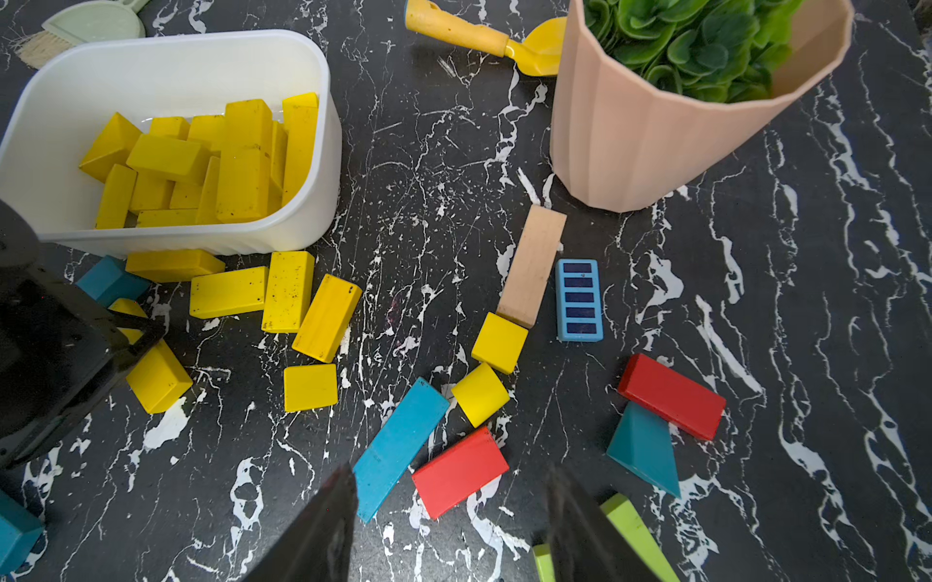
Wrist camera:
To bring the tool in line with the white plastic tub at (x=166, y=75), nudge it left.
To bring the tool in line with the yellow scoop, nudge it right.
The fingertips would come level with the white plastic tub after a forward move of 27.1 cm.
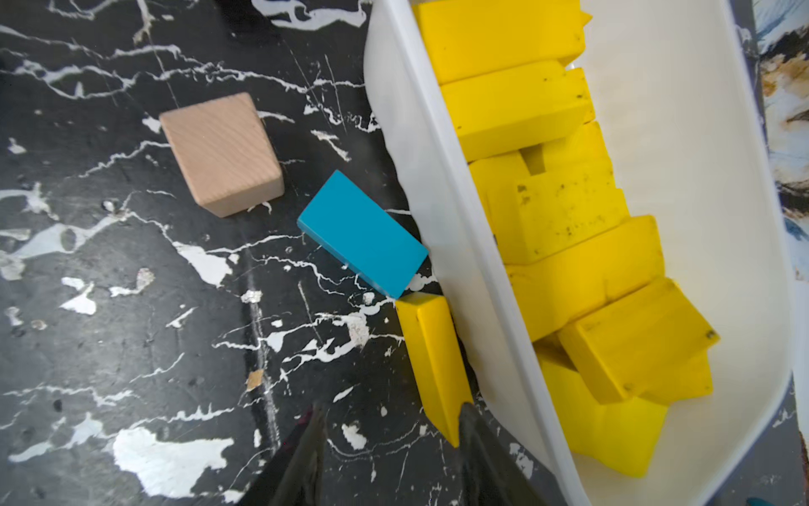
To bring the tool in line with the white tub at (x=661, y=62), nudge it right.
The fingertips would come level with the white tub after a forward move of 10.9 cm.
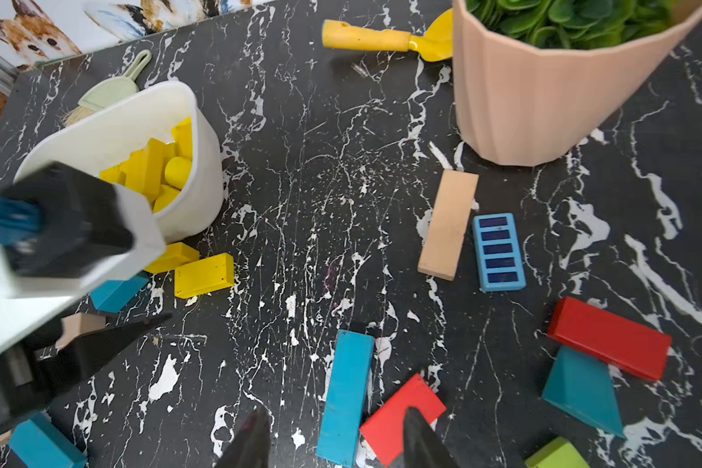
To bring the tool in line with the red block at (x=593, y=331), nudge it right.
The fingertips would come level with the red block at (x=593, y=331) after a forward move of 9.9 cm.
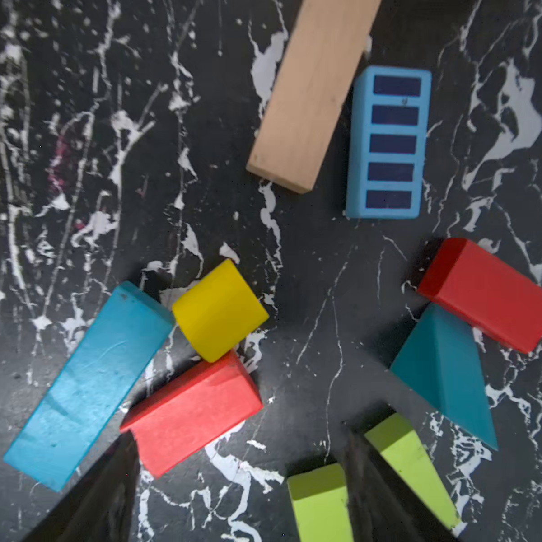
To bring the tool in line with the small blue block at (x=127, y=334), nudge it left.
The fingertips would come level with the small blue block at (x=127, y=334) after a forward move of 4.3 cm.
